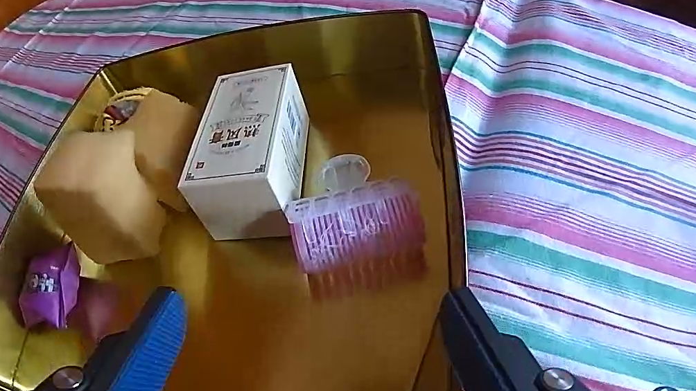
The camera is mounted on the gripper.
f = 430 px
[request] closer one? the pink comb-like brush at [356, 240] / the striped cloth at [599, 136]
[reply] the pink comb-like brush
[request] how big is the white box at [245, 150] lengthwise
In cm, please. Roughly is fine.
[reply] 11 centimetres, roughly.
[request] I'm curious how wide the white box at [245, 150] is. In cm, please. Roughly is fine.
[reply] Something like 7 centimetres.
